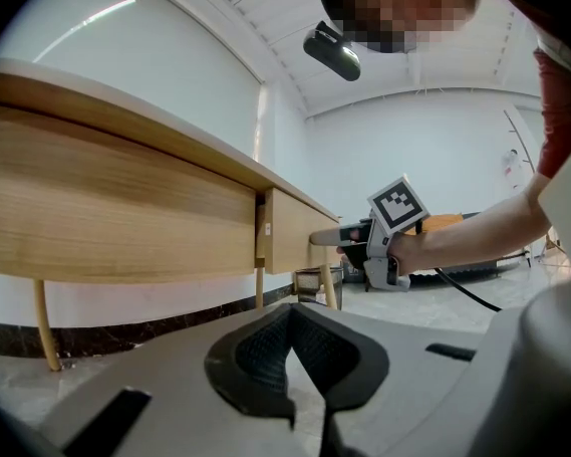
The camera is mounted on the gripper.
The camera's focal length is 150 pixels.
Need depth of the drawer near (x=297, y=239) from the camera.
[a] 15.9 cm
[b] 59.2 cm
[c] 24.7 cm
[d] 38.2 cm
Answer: [c] 24.7 cm
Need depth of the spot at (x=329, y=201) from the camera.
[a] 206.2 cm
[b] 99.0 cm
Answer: [a] 206.2 cm
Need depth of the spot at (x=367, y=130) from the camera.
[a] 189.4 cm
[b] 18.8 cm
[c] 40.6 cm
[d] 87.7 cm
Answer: [a] 189.4 cm
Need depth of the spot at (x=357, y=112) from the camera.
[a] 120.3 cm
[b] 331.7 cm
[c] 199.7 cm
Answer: [c] 199.7 cm
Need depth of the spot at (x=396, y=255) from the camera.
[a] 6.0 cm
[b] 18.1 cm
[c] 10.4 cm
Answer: [b] 18.1 cm
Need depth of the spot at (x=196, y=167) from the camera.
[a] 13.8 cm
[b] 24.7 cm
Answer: [a] 13.8 cm
